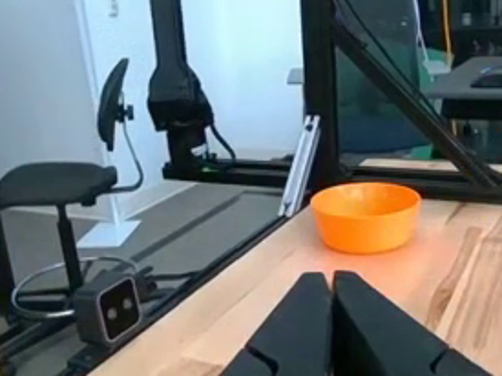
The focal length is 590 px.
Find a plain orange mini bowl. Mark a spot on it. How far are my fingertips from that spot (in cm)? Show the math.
Where the fingertips would meet: at (336, 296), depth ≈ 10.9 cm
Plain orange mini bowl: at (353, 223), depth ≈ 61.5 cm
Ahead = object depth − fingertip depth = 61.5 − 10.9 = 50.6 cm
Right of the fingertips ≈ 6.7 cm
Down from the fingertips ≈ 1.1 cm
Total distance = √(ahead² + right² + down²) = √(50.6² + 6.7² + 1.1²) = 51.1 cm
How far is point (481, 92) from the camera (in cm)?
118.9
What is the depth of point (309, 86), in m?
0.809
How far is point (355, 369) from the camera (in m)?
0.080
